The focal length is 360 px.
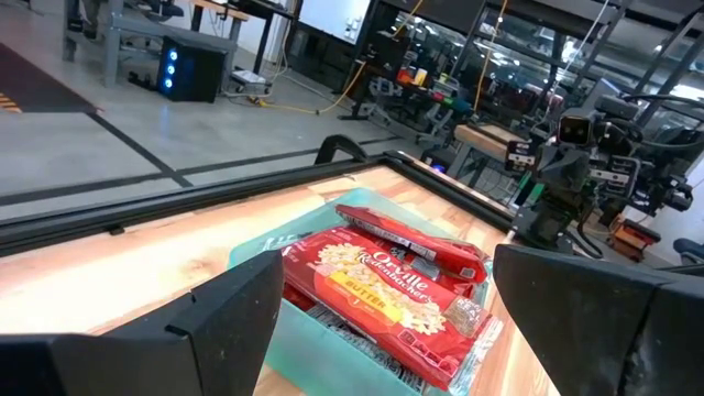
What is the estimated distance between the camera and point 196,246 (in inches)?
14.22

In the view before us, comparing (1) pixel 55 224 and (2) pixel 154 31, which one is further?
(2) pixel 154 31

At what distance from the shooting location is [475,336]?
0.846ft

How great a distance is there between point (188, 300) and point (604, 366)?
81 mm

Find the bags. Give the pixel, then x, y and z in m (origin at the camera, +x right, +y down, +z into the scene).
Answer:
[384, 287], at (0.023, 0.067, 0.276)

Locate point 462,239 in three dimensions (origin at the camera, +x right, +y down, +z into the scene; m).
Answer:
(0.183, 0.064, 0.605)

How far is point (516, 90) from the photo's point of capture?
335.9 centimetres

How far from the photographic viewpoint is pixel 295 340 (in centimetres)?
24.2

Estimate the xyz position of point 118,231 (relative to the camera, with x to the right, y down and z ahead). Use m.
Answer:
(-0.226, 0.029, 0.337)

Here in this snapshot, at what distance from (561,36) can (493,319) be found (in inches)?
147.71

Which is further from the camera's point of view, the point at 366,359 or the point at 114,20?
the point at 114,20

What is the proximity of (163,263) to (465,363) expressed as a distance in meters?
0.271

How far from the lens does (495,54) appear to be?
3340 millimetres

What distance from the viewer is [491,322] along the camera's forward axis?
0.279m

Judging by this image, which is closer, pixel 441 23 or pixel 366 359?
pixel 366 359

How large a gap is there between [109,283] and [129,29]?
8.551ft

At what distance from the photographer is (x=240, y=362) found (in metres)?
0.079

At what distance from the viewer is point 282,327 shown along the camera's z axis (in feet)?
0.801
